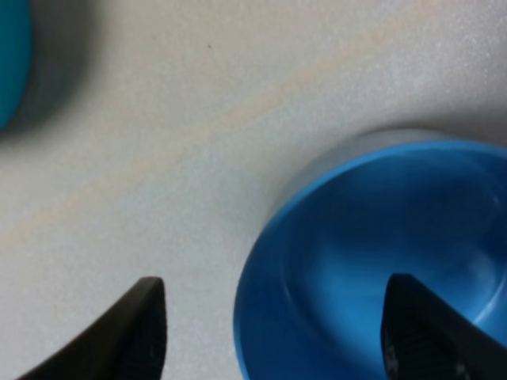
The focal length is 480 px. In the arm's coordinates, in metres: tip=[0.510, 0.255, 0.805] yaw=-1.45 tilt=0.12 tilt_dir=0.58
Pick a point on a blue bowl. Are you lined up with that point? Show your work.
Blue bowl: pixel (372, 262)
Going straight down, the gripper lands at: (274, 225)
Offset right in the image ≈ 0.038 m
Offset up in the image ≈ -0.017 m
Image right, in the arm's axes = (cos(yaw), sin(yaw)) = (cos(-1.45), sin(-1.45)) = (0.121, -0.993)
Image up, in the arm's axes = (-sin(yaw), cos(yaw)) = (0.993, 0.121)
Move = offset right × image right + offset up × image up = 0.038 × (0.121, -0.993) + (-0.017) × (0.993, 0.121) = (-0.012, -0.040) m
New position = tip + move = (0.510, 0.255) + (-0.012, -0.040) = (0.498, 0.215) m
Length of the move = √((-0.012)² + (-0.040)²) = 0.042 m
Lined up (within 0.02 m)? 0.042 ≥ 0.02, so no
